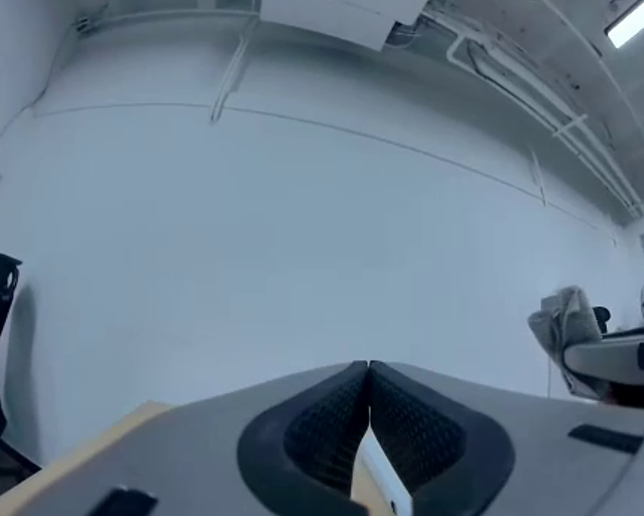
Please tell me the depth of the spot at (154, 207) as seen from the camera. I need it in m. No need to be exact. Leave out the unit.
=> 0.93
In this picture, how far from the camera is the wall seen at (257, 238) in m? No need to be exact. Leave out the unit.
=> 0.97
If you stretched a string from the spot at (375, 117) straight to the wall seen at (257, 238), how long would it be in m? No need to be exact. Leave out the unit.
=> 1.05
